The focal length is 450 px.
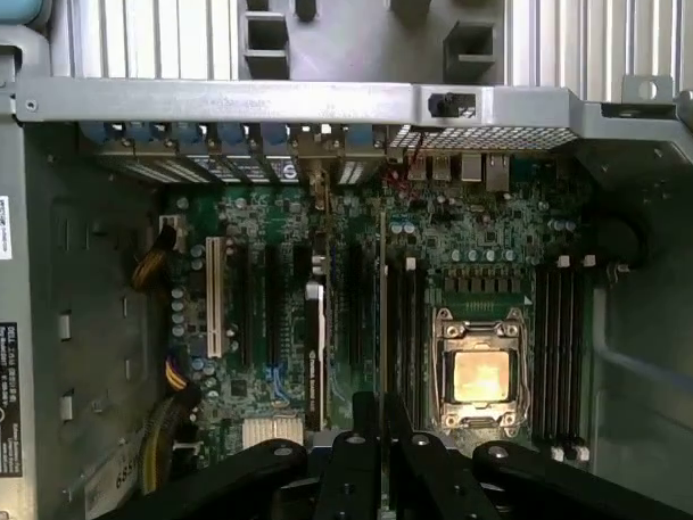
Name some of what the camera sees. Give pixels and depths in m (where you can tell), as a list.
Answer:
- ram (381, 322)
- CPU socket (477, 371): 0.337 m

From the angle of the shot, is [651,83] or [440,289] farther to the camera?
[440,289]

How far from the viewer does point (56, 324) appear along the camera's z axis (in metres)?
0.199

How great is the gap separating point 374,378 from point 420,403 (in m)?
0.040

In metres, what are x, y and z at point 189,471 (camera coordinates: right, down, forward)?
(-0.115, 0.155, 0.322)

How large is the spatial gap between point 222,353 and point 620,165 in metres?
0.283

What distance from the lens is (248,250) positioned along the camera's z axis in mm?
328

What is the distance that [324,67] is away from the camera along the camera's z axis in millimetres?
346

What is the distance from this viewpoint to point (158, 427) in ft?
0.814

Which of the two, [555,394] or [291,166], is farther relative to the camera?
[555,394]

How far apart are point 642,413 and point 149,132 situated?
13.53 inches

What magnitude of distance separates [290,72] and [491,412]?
302 mm

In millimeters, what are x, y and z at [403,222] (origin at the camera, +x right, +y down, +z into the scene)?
(42, -28, 336)

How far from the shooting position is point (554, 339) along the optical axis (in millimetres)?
345

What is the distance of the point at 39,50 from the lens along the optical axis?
0.328 meters

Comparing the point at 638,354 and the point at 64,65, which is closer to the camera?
the point at 638,354

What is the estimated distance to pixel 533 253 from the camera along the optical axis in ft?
1.130

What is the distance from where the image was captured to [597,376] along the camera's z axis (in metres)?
0.344
